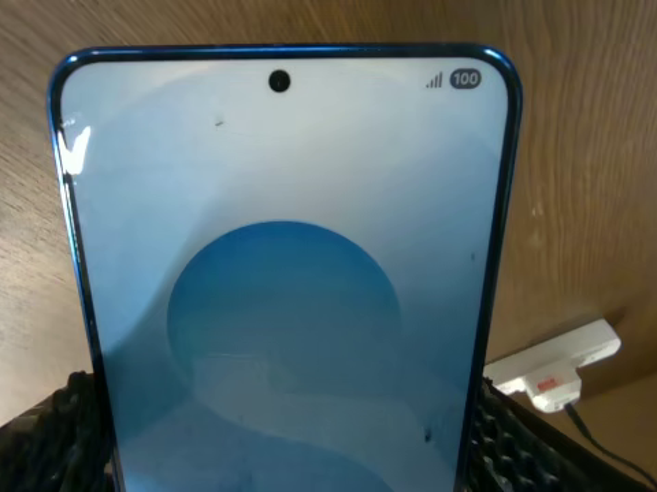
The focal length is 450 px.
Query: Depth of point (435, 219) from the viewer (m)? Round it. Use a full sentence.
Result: The distance from the camera to point (435, 219) is 0.07 m.
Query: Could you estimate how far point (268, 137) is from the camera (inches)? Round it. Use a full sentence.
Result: The depth of point (268, 137) is 3 in.
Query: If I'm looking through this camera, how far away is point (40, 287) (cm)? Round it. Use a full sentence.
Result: The depth of point (40, 287) is 21 cm.
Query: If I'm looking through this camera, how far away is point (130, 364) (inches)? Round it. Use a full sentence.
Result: Point (130, 364) has a depth from the camera of 3 in.
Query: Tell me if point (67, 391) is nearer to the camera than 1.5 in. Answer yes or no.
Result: No
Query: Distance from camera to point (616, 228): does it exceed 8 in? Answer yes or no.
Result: Yes
